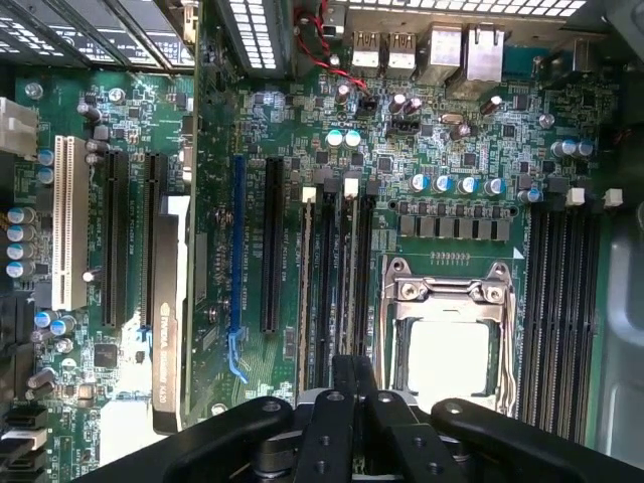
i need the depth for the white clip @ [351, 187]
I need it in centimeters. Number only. 19.2
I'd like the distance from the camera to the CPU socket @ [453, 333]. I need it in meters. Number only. 0.209
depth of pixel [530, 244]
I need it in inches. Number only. 8.5
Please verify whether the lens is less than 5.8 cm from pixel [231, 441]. nope
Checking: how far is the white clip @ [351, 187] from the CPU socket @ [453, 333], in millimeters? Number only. 94
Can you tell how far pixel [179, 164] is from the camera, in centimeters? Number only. 20.7
